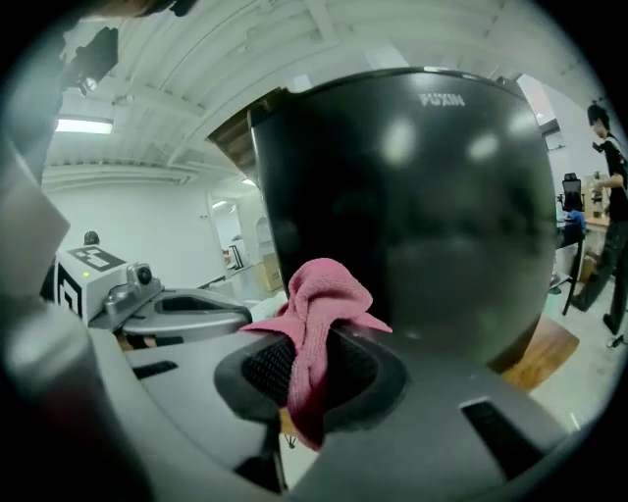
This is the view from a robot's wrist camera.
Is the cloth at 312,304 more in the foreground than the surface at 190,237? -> yes
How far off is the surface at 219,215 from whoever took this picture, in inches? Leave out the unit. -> 144.3
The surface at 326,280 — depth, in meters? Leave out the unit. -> 0.093
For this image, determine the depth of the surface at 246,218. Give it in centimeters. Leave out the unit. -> 383.2
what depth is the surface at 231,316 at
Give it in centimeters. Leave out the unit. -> 11.2
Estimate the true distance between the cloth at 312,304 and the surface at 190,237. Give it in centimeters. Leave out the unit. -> 355.5
